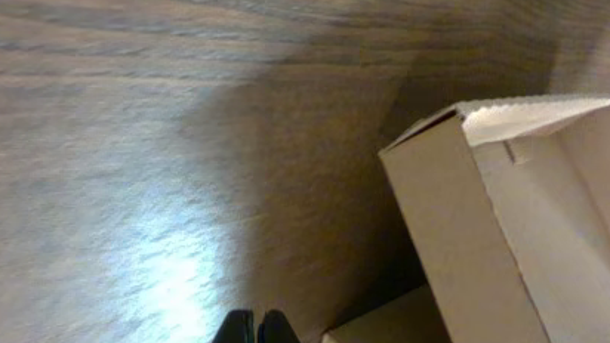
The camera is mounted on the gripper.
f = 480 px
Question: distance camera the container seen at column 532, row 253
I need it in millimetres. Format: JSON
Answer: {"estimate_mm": 254}

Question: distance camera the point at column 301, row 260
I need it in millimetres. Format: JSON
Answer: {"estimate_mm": 212}

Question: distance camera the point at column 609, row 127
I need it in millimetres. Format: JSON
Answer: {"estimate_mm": 327}

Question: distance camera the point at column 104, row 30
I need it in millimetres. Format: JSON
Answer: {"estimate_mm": 119}

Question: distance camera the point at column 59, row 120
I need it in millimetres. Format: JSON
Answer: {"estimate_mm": 119}

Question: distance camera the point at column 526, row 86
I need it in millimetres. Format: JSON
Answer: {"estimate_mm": 305}

